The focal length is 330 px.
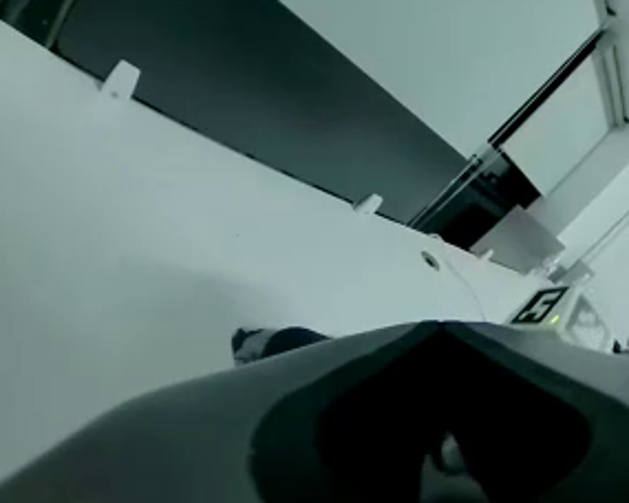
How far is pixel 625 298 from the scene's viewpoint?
6.110ft

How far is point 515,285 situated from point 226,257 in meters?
1.164

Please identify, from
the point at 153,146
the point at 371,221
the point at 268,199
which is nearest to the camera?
the point at 153,146

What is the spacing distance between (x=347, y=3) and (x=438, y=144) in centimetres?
36.7

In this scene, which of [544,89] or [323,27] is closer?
[323,27]

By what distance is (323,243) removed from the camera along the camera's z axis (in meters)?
0.590

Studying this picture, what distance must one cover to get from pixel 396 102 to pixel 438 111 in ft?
1.088

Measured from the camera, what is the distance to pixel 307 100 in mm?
541

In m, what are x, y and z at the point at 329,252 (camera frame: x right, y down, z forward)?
(0.025, 0.002, 0.584)

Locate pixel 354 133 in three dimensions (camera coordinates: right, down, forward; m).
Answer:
(0.068, -0.223, 0.612)

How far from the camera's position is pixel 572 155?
4.191 feet

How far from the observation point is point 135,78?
45.2cm

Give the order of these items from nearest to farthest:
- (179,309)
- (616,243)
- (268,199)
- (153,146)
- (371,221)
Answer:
(179,309) < (153,146) < (268,199) < (371,221) < (616,243)

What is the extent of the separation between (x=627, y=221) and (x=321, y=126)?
102.58 inches

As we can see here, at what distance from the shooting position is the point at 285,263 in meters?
0.496

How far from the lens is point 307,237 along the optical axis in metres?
0.572

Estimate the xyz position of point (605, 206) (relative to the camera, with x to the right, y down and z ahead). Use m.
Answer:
(1.660, -0.179, 1.442)

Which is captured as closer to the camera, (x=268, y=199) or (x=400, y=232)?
(x=268, y=199)

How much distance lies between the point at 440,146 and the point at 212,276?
1.780 feet

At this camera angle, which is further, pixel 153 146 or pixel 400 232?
pixel 400 232

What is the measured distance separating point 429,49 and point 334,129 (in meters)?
0.352

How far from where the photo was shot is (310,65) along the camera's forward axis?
0.493 meters

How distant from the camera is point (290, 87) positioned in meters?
0.517
